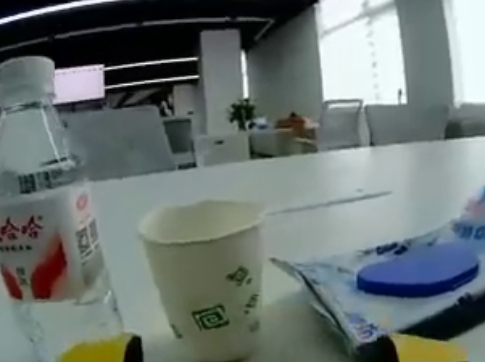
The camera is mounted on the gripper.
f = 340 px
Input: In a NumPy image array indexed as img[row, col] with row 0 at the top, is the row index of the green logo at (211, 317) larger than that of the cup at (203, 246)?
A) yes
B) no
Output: A
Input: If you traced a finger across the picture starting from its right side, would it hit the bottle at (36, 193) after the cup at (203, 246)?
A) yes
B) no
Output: A
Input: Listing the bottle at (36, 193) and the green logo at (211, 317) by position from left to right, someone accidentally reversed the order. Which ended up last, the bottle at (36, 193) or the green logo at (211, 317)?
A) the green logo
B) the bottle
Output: B
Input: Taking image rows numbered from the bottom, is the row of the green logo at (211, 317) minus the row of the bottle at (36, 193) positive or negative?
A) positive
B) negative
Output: B
